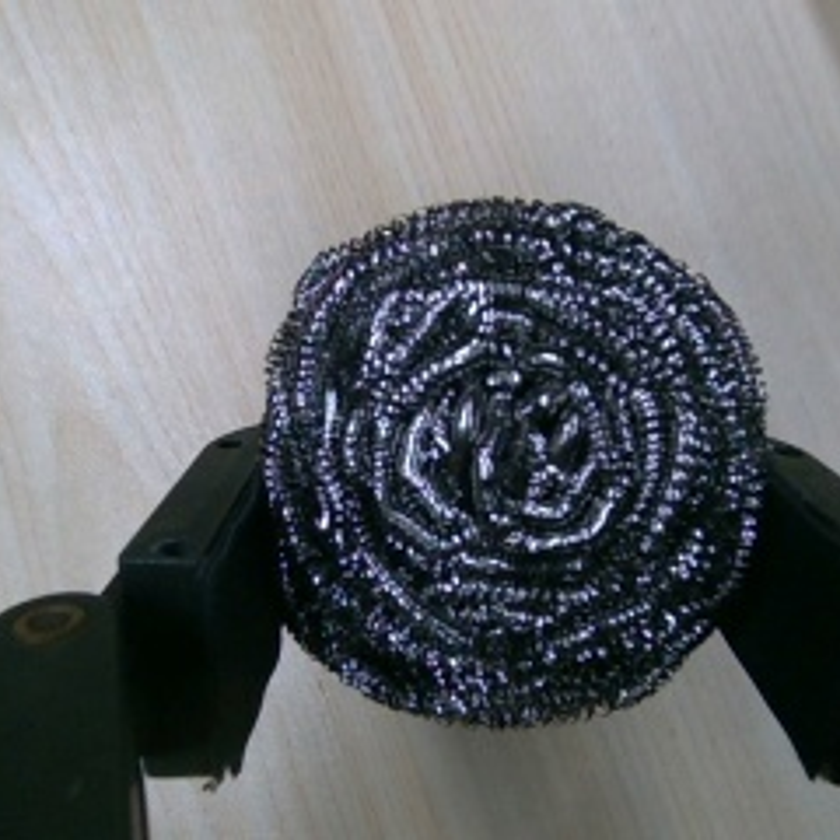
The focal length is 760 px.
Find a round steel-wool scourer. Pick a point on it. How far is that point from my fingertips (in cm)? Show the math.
Where the fingertips would meet: pixel (482, 478), depth ≈ 11.2 cm
Round steel-wool scourer: pixel (512, 435), depth ≈ 6.7 cm
Forward = object depth − fingertip depth = 6.7 − 11.2 = -4.5 cm
Right of the fingertips ≈ -0.1 cm
Down from the fingertips ≈ -0.7 cm
Straight-line distance = √(forward² + right² + down²) = √((-4.5)² + (-0.1)² + (-0.7)²) = 4.6 cm
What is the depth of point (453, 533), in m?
0.068
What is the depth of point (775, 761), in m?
0.132
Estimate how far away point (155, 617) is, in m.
0.065
